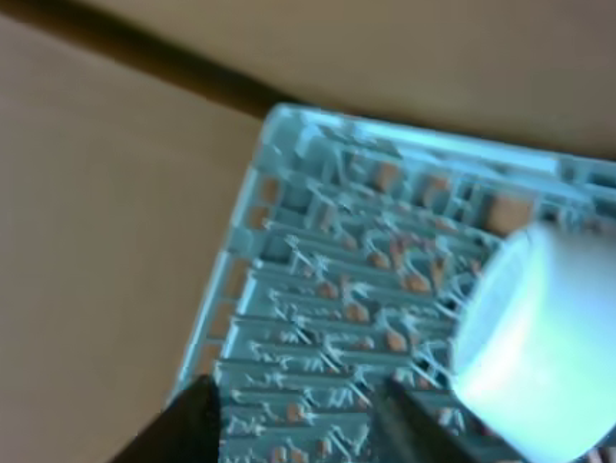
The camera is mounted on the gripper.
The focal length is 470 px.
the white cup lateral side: right
